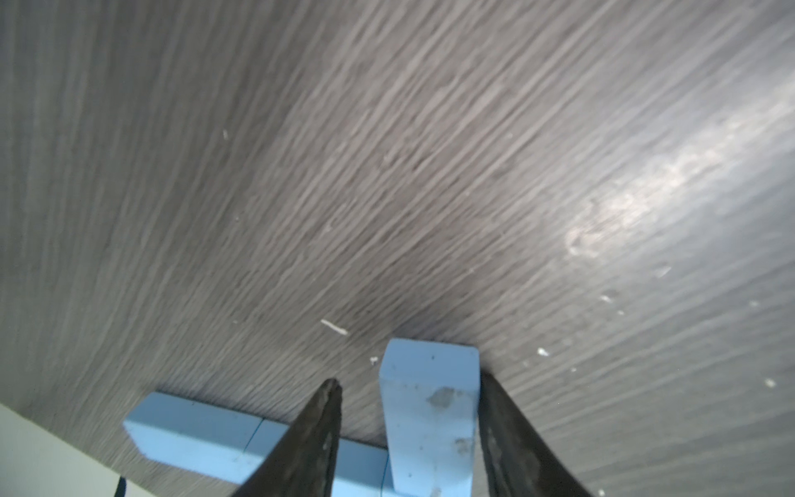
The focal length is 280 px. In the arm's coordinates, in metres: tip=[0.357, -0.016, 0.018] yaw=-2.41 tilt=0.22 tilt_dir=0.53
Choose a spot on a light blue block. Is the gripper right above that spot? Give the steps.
Light blue block: at (430, 413)
Where the gripper would land: (404, 396)
Offset right in the image ~ 0.010 m
Offset up in the image ~ 0.008 m, after correcting for the viewing angle (in raw pixels, the point is below the landing spot)
Image right, in the arm's axes = (cos(yaw), sin(yaw)) = (cos(-2.41), sin(-2.41)) = (-0.744, -0.668)
Image up, in the arm's axes = (-sin(yaw), cos(yaw)) = (0.668, -0.744)
Move = offset right * image right + offset up * image up = 0.010 * (-0.744, -0.668) + 0.008 * (0.668, -0.744) = (-0.002, -0.013) m
New position = tip + move = (0.357, -0.016) + (-0.002, -0.013) = (0.355, -0.029) m
Length of the move = sqrt((-0.002)**2 + (-0.013)**2) = 0.013 m
Lined up (within 0.02 m)? 0.013 < 0.02, so yes
